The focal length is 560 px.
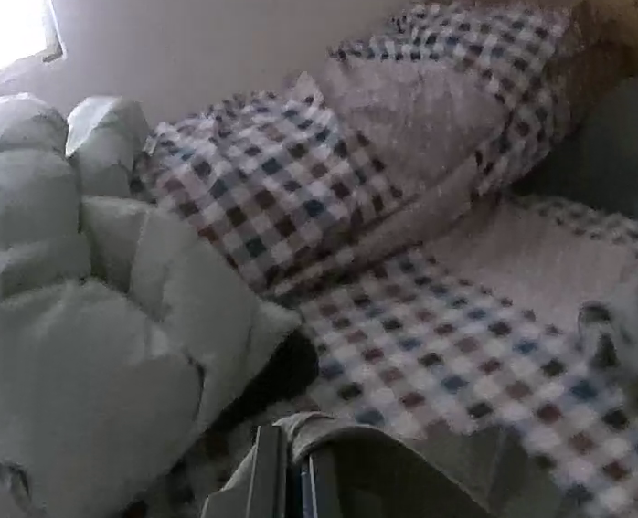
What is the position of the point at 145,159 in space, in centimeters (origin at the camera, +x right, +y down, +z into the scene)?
(-27.5, -16.2, 86.5)

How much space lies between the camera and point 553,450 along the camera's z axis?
1.483 ft

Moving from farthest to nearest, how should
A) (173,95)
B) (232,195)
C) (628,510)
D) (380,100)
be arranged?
(173,95) → (380,100) → (232,195) → (628,510)

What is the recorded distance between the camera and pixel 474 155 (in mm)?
882

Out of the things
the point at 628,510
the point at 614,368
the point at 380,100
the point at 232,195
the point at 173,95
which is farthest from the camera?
the point at 173,95

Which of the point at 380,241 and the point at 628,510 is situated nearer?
the point at 628,510

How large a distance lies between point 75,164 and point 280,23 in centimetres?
69.8

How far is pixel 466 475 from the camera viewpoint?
1.403 feet

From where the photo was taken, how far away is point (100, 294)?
46.5 cm

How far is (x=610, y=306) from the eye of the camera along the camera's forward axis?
49.5 cm

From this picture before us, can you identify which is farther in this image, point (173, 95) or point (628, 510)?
point (173, 95)

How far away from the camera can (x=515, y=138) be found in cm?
91.0

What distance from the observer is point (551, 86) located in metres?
0.92

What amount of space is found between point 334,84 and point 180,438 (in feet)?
2.27

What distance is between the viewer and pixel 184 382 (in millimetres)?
438

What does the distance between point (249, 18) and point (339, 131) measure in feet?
1.68

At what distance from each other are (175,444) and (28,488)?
0.469ft

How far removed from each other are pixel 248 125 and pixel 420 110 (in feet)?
0.91

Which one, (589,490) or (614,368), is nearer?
(589,490)

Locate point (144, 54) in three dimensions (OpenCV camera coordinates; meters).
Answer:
(-0.362, -0.441, 1.106)

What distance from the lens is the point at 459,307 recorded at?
0.71 m

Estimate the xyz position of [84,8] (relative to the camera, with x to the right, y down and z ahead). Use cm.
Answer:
(-48.1, -53.6, 103.1)

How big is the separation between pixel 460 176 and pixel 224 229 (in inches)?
15.10
